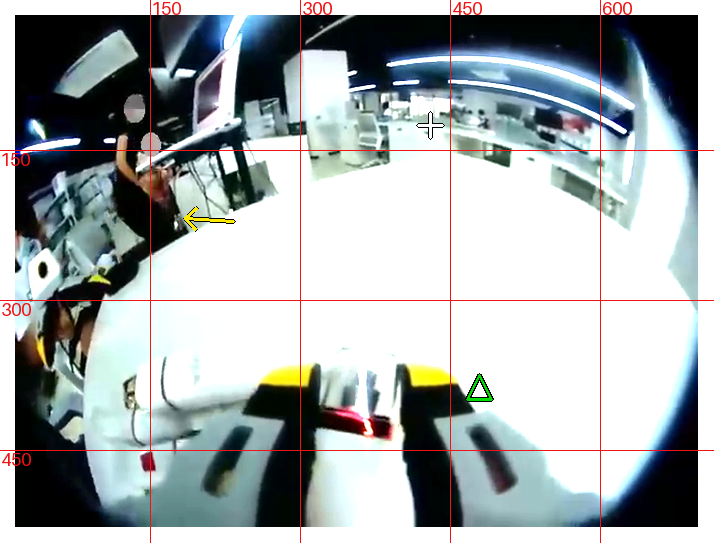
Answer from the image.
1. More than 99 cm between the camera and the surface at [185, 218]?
Yes
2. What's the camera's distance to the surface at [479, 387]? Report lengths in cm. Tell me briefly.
The z-distance from the camera to the surface at [479, 387] is 12.3 cm.
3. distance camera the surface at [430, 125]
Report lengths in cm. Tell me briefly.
The estimated depth of the surface at [430, 125] from the camera is 199.4 cm.
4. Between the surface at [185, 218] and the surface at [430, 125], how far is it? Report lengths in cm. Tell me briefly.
Measured point to point, the surface at [430, 125] and the surface at [185, 218] are 252.3 cm apart.
